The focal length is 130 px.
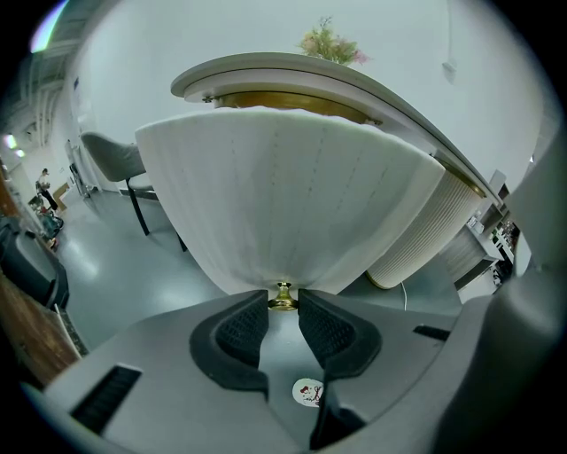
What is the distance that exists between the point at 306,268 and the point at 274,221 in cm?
4.5

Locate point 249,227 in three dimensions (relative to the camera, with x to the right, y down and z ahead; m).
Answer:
(-0.019, 0.002, 0.077)

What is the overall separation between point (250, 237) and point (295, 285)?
0.06m

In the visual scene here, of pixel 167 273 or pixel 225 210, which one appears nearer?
pixel 225 210

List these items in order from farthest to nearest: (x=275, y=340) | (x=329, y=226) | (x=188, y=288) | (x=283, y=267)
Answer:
(x=188, y=288) > (x=275, y=340) > (x=283, y=267) > (x=329, y=226)

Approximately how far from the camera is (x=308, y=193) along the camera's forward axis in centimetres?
6.2

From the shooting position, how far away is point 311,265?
93 mm

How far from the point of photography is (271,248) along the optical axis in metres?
0.09

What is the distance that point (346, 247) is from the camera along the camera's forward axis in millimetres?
84

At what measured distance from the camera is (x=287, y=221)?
7.2 centimetres

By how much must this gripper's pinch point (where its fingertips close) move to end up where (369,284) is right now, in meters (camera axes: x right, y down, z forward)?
(0.547, 0.326, 0.608)

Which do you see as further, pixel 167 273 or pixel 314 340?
pixel 167 273

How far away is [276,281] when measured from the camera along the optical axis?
10.3 cm

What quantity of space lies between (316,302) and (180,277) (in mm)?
862

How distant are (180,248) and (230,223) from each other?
0.96m

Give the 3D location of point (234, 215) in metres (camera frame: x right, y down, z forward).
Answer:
(-0.027, -0.005, 0.074)

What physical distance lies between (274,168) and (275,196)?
0.01 m

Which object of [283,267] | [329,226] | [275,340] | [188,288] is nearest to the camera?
[329,226]

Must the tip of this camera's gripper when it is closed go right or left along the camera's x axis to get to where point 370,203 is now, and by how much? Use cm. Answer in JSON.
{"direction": "right", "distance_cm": 3.9}

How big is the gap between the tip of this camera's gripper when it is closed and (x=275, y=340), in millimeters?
583

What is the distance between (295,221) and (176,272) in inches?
35.39

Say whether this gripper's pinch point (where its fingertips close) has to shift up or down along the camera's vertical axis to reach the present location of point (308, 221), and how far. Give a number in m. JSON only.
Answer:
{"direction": "up", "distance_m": 0.055}

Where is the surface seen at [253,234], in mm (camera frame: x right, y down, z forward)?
(-17, 6, 80)

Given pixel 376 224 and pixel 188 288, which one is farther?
pixel 188 288

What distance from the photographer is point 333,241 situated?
0.08 meters

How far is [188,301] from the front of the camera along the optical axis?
1.798ft

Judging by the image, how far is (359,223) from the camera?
2.80 inches
